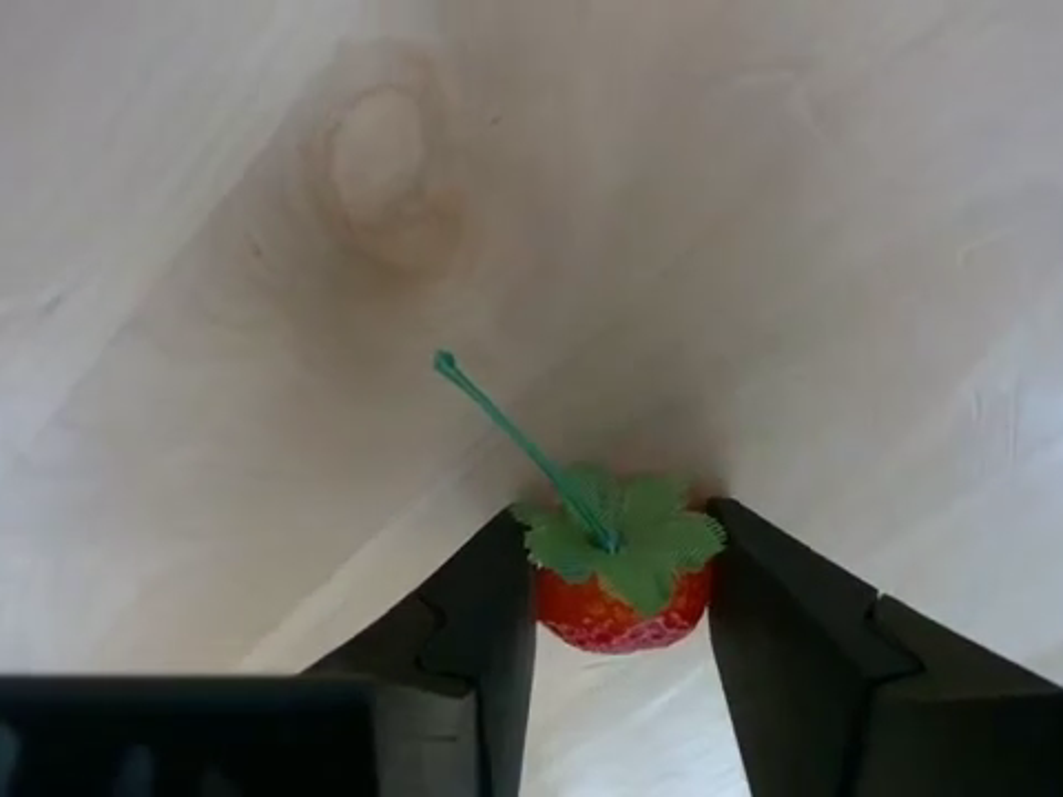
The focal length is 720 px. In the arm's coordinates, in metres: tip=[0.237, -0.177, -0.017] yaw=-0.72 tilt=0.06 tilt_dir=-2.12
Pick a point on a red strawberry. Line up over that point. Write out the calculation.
Red strawberry: pixel (583, 612)
Going straight down, the gripper lands at: (599, 532)
Offset right in the picture ≈ -0.003 m
Offset up in the picture ≈ 0.002 m
Picture right, in the arm's axes = (cos(yaw), sin(yaw)) = (cos(-0.72), sin(-0.72)) = (0.752, -0.659)
Picture up, in the arm's axes = (-sin(yaw), cos(yaw)) = (0.659, 0.752)
Move = offset right × picture right + offset up × picture up = -0.003 × (0.752, -0.659) + 0.002 × (0.659, 0.752) = (-0.001, 0.003) m
New position = tip + move = (0.237, -0.177) + (-0.001, 0.003) = (0.236, -0.174) m
Distance to move = √((-0.001)² + 0.003²) = 0.003 m
Lined up before the move (within 0.02 m)? 0.003 < 0.02, so yes
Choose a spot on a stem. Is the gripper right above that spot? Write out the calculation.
Stem: pixel (607, 541)
Going straight down, the gripper lands at: (599, 532)
Offset right in the picture ≈ -0.001 m
Offset up in the picture ≈ 0.010 m
Picture right, in the arm's axes = (cos(yaw), sin(yaw)) = (cos(-0.72), sin(-0.72)) = (0.752, -0.659)
Picture up, in the arm's axes = (-sin(yaw), cos(yaw)) = (0.659, 0.752)
Move = offset right × picture right + offset up × picture up = -0.001 × (0.752, -0.659) + 0.010 × (0.659, 0.752) = (0.006, 0.008) m
New position = tip + move = (0.237, -0.177) + (0.006, 0.008) = (0.243, -0.169) m
Distance to move = √(0.006² + 0.008²) = 0.010 m
Lined up (within 0.02 m)? 0.010 < 0.02, so yes
